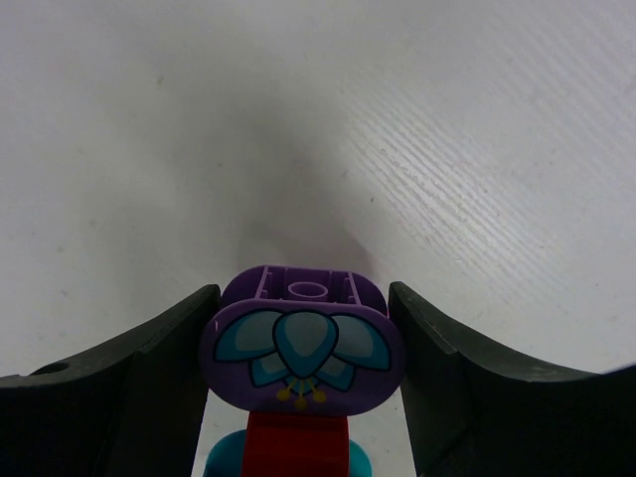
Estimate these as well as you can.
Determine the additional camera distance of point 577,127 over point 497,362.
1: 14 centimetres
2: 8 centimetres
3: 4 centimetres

2

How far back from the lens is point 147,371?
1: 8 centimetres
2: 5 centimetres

1

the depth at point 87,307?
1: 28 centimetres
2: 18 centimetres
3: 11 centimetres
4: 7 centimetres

2

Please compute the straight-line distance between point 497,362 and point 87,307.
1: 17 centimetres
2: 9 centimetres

1

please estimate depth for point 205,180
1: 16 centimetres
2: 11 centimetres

1

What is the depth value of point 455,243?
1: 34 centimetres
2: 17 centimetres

2

